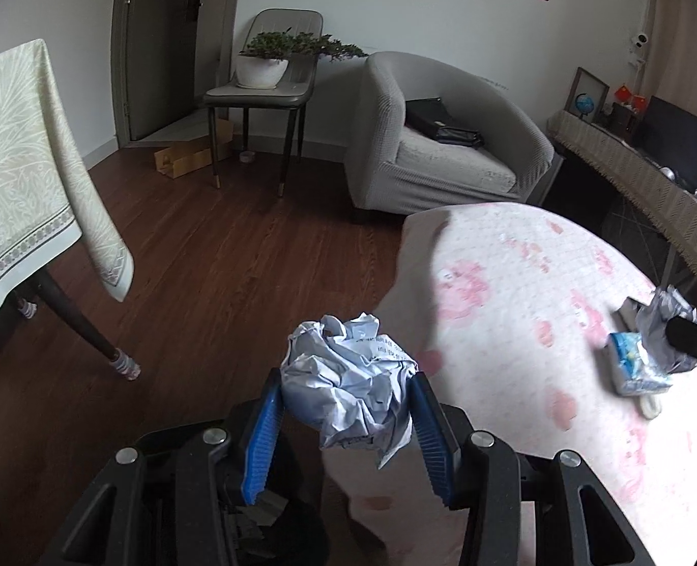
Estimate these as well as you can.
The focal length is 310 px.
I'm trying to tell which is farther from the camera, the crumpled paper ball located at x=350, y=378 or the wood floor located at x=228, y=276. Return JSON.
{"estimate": "wood floor"}
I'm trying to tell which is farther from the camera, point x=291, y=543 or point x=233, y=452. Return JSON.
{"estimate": "point x=291, y=543"}
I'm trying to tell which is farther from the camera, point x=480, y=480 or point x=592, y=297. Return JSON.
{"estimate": "point x=592, y=297"}
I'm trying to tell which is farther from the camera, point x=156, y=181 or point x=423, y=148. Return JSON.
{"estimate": "point x=156, y=181"}
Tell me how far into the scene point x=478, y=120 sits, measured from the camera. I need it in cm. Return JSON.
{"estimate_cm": 113.9}
